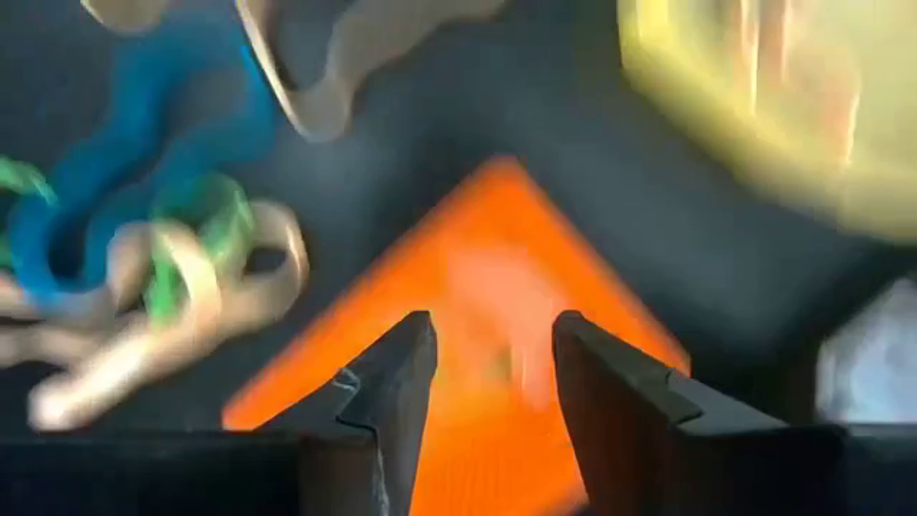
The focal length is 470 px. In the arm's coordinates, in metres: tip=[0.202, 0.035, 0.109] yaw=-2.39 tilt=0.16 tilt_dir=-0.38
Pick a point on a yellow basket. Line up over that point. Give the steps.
Yellow basket: at (781, 76)
Where the gripper would land: (495, 245)
Error right in the image: about 0.118 m
Error up in the image: about 0.075 m
Image right, in the arm's axes = (cos(yaw), sin(yaw)) = (cos(-2.39), sin(-2.39)) = (-0.731, -0.683)
Image up, in the arm's axes = (-sin(yaw), cos(yaw)) = (0.683, -0.731)
Move = error right * image right + error up * image up = 0.118 * (-0.731, -0.683) + 0.075 * (0.683, -0.731) = (-0.035, -0.135) m
New position = tip + move = (0.202, 0.035) + (-0.035, -0.135) = (0.167, -0.100) m
Length of the move = sqrt((-0.035)^2 + (-0.135)^2) = 0.139 m
Lined up before moving (within 0.02 m)? 0.139 >= 0.02, so no
